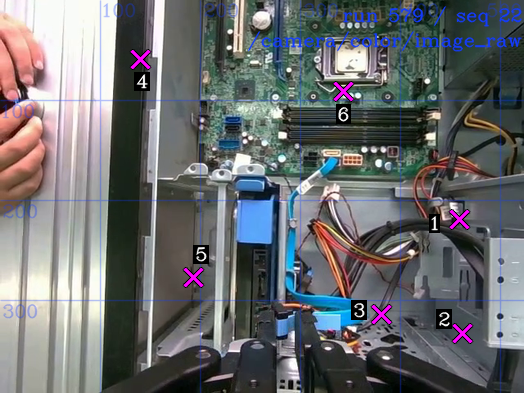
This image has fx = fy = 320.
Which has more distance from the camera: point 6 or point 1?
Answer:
point 6
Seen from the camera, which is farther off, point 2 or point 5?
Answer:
point 5
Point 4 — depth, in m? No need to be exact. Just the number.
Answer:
0.19
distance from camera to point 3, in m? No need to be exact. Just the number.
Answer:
0.31
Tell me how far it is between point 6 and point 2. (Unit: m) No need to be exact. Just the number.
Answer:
0.25
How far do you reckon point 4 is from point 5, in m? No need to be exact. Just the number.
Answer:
0.23
